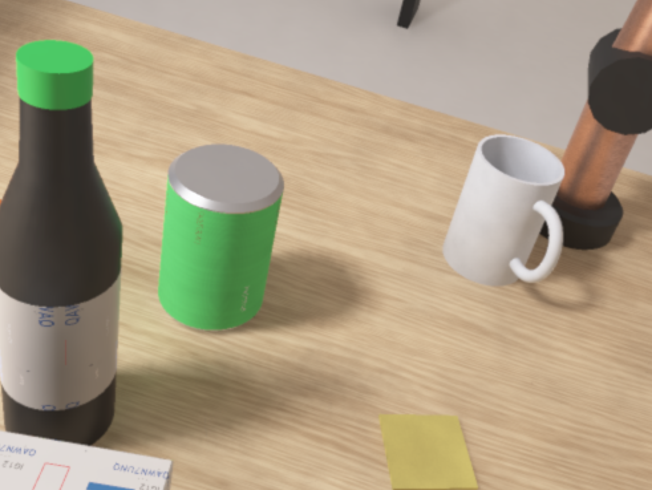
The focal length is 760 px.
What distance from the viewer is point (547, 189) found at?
56.8 centimetres

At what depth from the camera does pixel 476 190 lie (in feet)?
1.931

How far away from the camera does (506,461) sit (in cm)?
49.1

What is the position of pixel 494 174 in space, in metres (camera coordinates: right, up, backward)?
(0.128, 0.053, -0.568)

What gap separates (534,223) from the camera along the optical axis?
59.0 centimetres

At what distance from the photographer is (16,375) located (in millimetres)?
403

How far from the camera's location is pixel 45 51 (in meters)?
0.321

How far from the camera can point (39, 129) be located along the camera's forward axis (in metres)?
0.325

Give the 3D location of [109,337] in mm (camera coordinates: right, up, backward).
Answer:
(-112, -48, -409)

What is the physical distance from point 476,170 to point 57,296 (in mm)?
337

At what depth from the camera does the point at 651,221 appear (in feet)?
2.464

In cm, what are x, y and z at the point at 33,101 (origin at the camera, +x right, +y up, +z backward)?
(-12.0, 5.9, -31.7)

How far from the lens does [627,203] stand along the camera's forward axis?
0.769 metres
